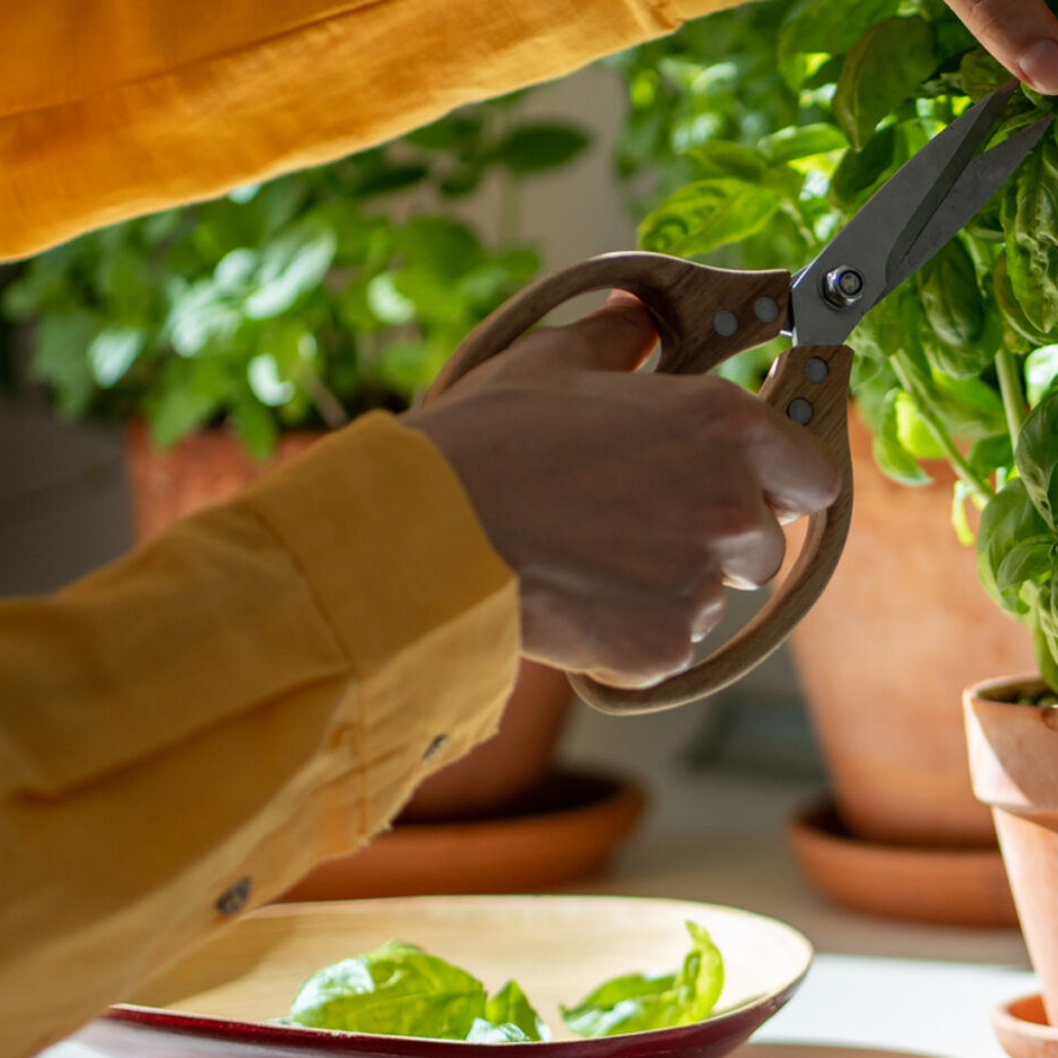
Query: Quick one: is the scissors under 0.03 meters wide? True or false?
Result: False.
Query: Distance between the terracotta pot at (909,661) and the scissors at (815,355) please
Result: 0.41 meters.
Query: Along its longest axis, how long is the scissors?
Result: 0.20 meters.
